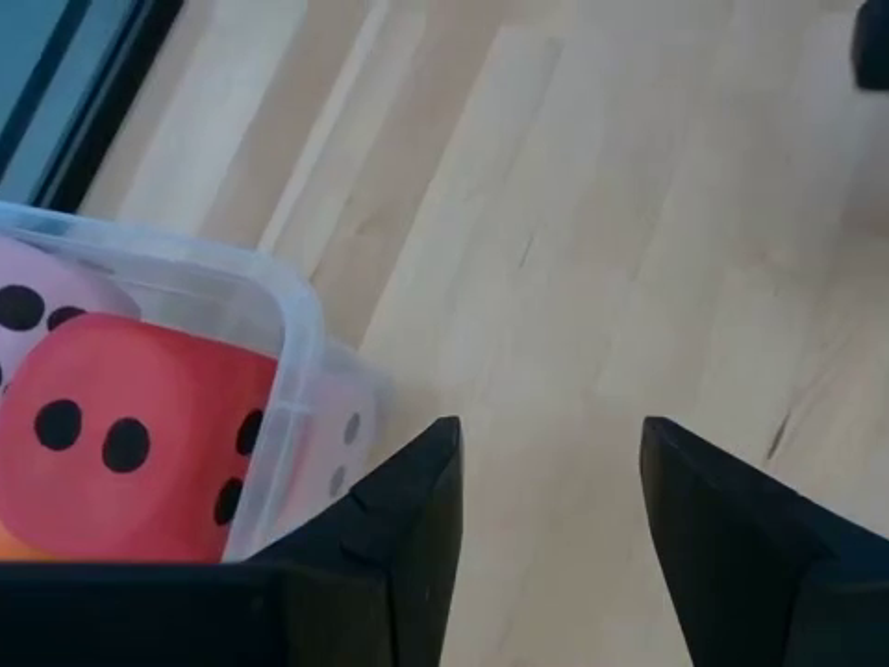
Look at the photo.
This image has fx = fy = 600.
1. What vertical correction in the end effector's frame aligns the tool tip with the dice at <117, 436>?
41 millimeters down
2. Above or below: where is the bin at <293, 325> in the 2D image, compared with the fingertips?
above
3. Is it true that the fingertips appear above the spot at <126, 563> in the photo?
yes
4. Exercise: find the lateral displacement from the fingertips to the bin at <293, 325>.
78 millimeters to the left
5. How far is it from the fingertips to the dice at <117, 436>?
approximately 157 millimeters
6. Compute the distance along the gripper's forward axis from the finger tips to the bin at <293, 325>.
approximately 98 millimeters
